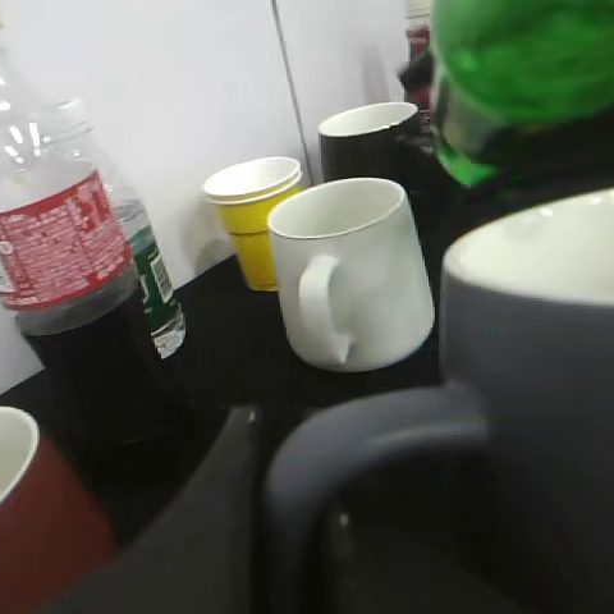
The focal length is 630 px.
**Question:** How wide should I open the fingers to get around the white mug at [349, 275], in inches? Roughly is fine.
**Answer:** 3 in

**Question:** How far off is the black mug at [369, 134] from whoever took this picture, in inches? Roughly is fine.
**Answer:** 20 in

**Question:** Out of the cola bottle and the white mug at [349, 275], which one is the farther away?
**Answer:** the white mug

